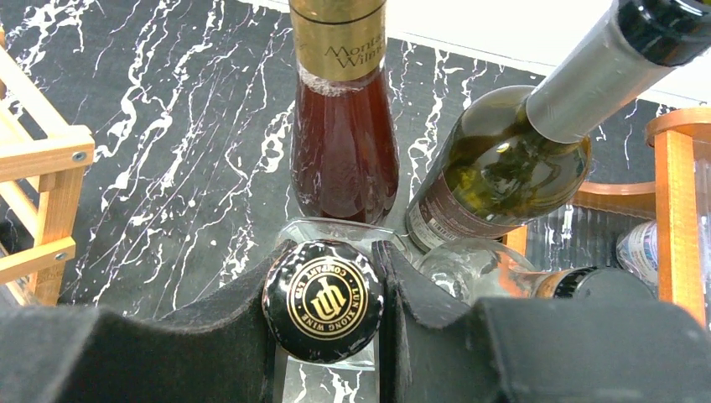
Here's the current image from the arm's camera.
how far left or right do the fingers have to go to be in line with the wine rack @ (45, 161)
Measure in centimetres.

left 17.0 cm

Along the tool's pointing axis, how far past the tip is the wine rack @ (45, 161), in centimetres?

7.2 cm

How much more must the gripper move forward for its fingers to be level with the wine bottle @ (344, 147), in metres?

0.032 m

